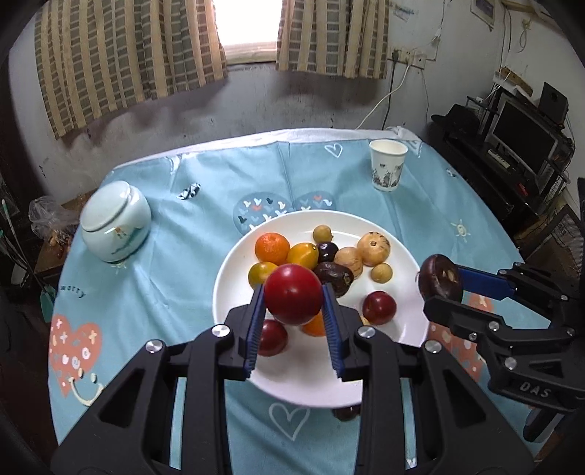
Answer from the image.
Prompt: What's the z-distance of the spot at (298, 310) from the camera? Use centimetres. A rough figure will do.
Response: 10 cm

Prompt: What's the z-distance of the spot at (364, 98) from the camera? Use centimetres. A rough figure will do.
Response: 90 cm

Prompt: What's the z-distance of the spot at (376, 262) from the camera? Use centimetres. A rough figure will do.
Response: 27 cm

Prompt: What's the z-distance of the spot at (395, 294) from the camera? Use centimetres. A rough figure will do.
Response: 26 cm

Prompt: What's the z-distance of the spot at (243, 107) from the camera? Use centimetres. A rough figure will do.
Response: 85 cm

